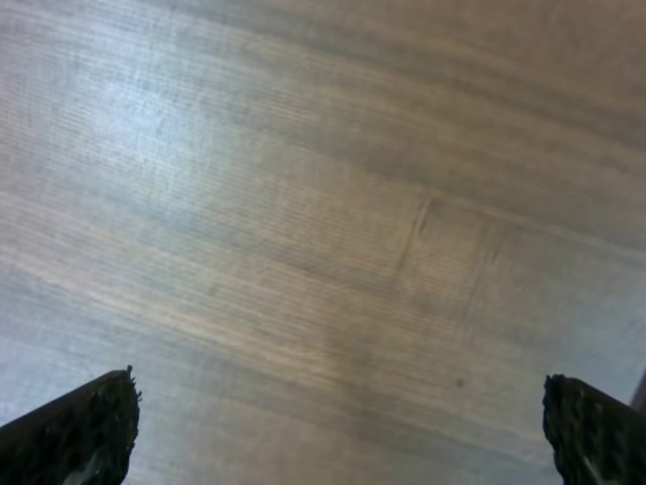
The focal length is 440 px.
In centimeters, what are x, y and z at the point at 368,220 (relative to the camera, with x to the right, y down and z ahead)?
(2.1, -1.0, 19.7)

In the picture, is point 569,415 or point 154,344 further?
point 154,344

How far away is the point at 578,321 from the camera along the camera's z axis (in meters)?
0.197

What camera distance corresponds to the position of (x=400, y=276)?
0.198 meters

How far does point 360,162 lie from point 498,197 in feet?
0.213

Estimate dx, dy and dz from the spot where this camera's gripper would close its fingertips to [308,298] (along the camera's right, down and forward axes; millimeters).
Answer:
(-11, -9, 106)

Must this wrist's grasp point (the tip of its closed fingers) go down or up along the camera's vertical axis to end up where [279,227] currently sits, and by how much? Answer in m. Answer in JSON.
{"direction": "up", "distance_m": 0.041}

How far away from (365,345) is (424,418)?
0.045 metres

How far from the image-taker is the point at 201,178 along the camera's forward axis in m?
0.199

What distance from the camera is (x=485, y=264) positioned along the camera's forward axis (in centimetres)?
19.6

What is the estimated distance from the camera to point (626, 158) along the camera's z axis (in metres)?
0.190

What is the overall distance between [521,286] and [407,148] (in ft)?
0.271

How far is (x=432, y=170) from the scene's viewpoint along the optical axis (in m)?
0.194

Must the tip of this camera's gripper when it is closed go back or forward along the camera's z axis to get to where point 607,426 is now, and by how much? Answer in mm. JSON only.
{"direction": "back", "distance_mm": 22}

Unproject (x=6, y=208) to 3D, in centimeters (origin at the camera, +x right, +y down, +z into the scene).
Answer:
(-14.2, -1.5, 20.4)

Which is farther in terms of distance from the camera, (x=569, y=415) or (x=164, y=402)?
(x=164, y=402)

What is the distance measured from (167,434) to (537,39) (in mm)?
248

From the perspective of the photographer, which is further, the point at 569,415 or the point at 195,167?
the point at 195,167

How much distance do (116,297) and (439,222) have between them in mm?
151

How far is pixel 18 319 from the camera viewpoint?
0.681 ft

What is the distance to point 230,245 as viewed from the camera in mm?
201

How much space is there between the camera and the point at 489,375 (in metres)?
0.200

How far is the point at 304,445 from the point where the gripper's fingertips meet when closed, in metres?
0.129

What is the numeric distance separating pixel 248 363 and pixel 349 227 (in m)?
0.079

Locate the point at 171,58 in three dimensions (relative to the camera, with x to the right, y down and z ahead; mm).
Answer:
(-66, -81, 195)
